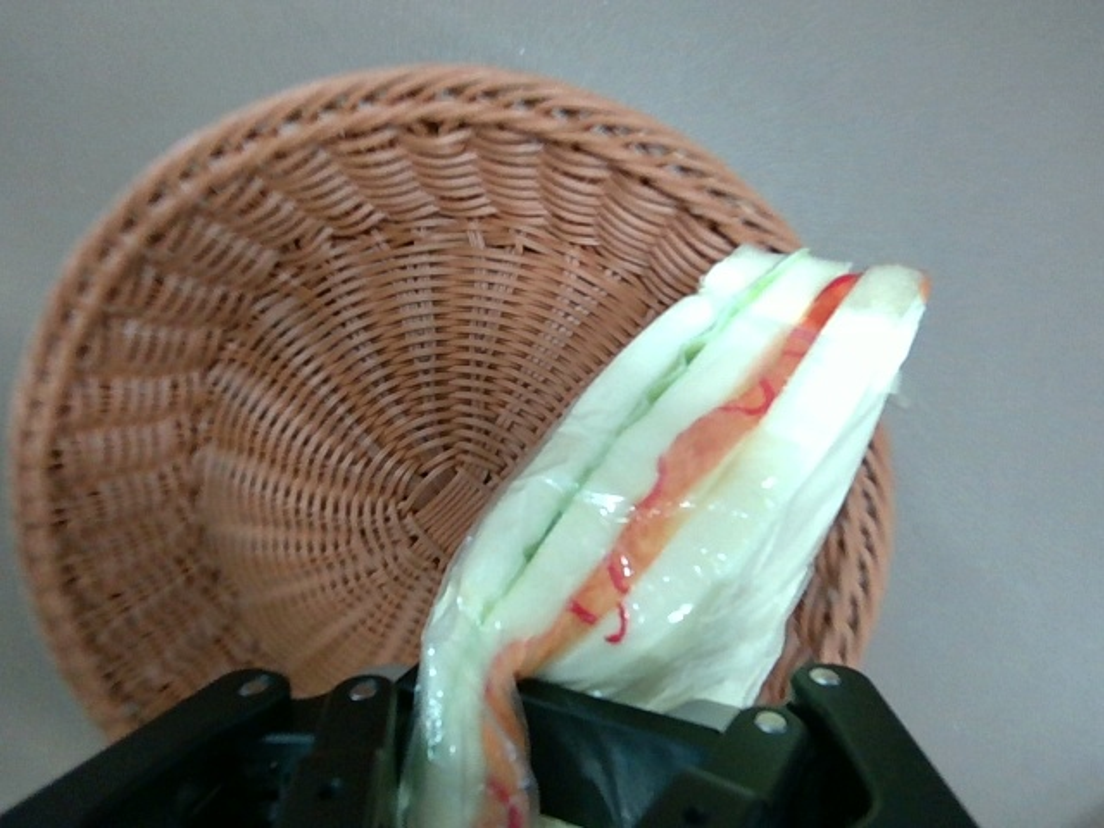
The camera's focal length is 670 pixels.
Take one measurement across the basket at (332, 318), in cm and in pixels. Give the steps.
Actual span ≈ 25.9 cm
Edges: (57, 658), (578, 90)
Span in the image = √((578 − 57)² + (658 − 90)²) = 771 px
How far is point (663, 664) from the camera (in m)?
0.12
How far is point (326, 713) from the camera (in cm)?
10.5
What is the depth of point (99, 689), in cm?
23.8
